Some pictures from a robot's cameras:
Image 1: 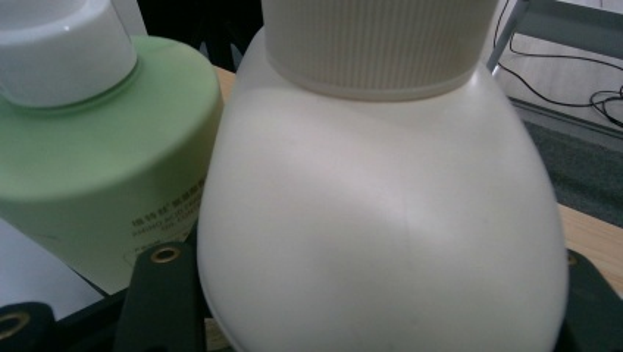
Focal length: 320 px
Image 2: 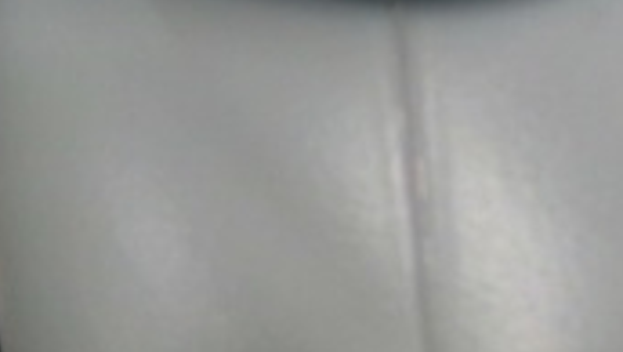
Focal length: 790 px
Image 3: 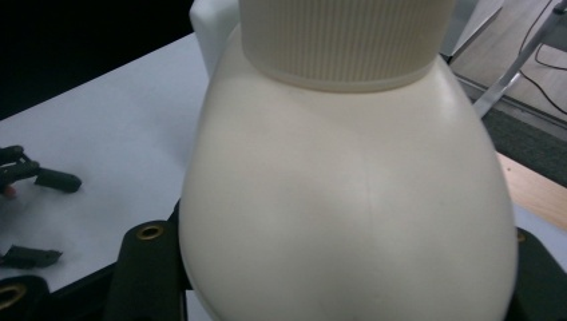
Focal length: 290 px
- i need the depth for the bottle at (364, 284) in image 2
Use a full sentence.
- Along the camera's viewing axis, the bottle at (364, 284) in image 2 is 5.9 cm out.
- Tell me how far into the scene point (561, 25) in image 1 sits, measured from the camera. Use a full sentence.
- Measured from the camera, point (561, 25) in image 1 is 122.3 cm away.
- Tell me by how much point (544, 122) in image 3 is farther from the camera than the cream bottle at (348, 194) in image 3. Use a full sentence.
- The depth of point (544, 122) in image 3 minus the depth of the cream bottle at (348, 194) in image 3 comes out to 126.1 cm.
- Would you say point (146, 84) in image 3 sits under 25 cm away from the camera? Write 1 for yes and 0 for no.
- 0
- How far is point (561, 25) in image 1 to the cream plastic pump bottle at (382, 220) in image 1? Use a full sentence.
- The 3D distance between point (561, 25) in image 1 and the cream plastic pump bottle at (382, 220) in image 1 comes to 161.8 cm.
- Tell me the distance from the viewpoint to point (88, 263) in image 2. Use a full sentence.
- The camera sees point (88, 263) in image 2 at a depth of 6.1 cm.
